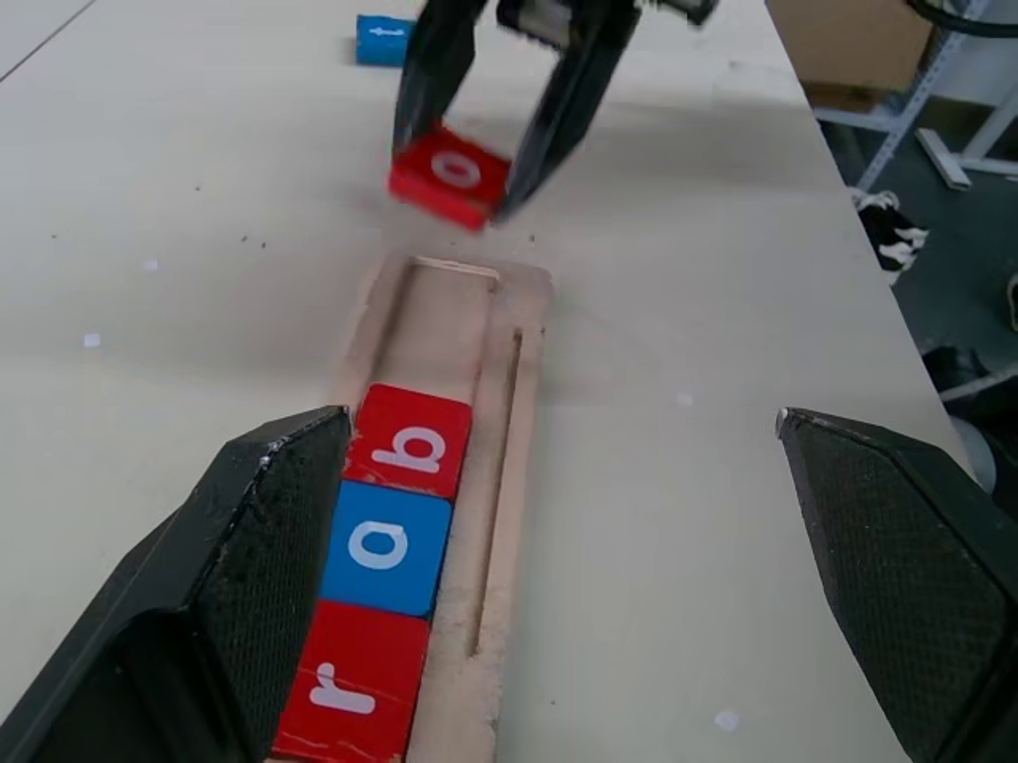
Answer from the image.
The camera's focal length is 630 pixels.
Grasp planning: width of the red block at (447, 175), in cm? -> 3.1
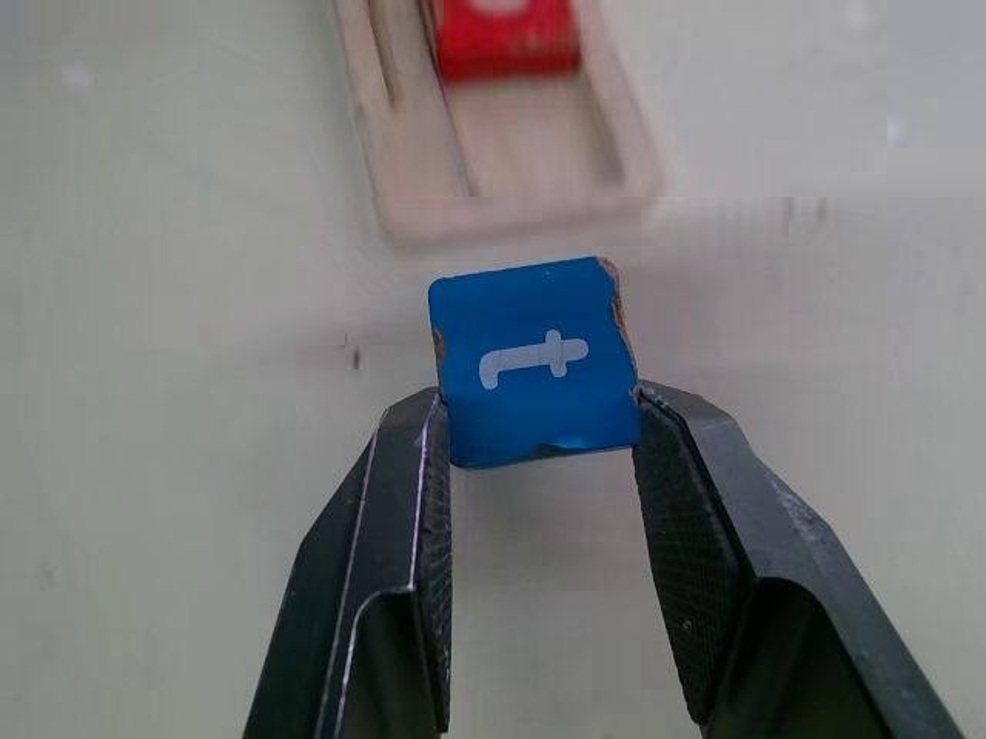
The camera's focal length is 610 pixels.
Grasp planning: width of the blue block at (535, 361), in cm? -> 3.1
